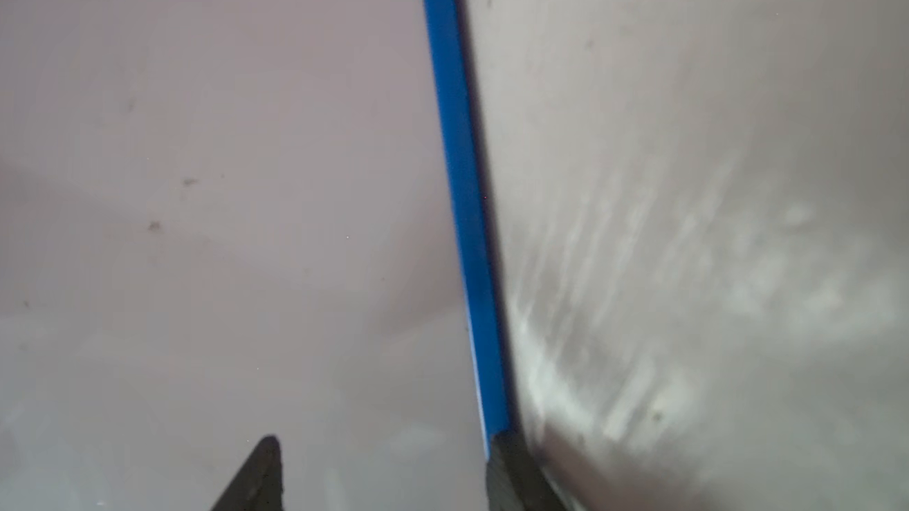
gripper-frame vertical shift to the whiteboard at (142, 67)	6.3 centimetres up
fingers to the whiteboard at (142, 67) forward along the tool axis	5.5 centimetres
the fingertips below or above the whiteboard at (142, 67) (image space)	below
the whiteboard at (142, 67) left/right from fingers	6.3 centimetres to the left
